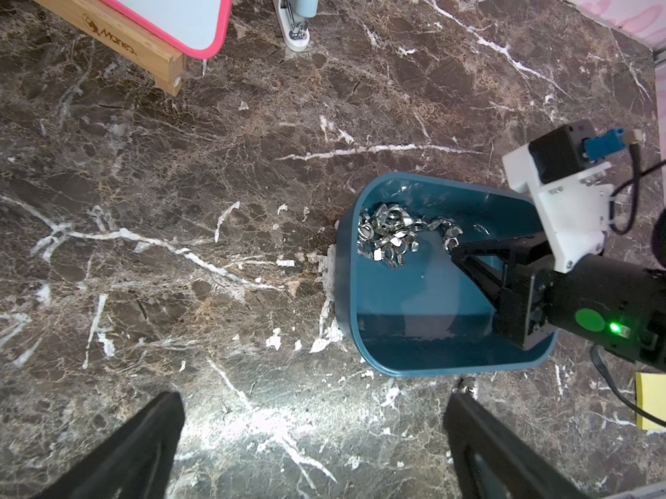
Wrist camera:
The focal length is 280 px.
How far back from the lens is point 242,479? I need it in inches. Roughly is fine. 10 in
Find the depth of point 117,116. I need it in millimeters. 227 mm
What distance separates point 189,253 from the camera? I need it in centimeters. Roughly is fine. 24 cm
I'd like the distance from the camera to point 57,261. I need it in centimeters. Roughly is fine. 20 cm
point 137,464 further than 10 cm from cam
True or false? false
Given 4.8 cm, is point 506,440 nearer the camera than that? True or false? false
